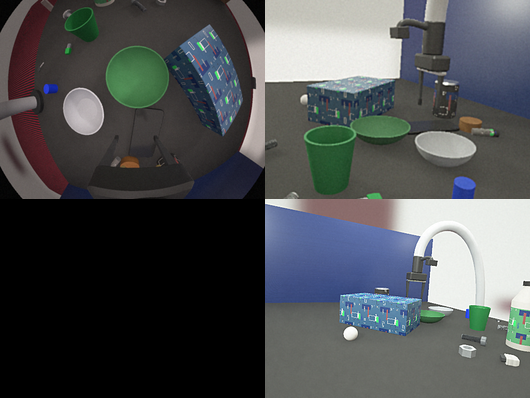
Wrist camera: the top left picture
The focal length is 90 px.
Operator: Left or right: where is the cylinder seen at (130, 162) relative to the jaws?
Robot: left
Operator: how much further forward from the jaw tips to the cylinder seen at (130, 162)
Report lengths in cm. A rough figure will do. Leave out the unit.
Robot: 4
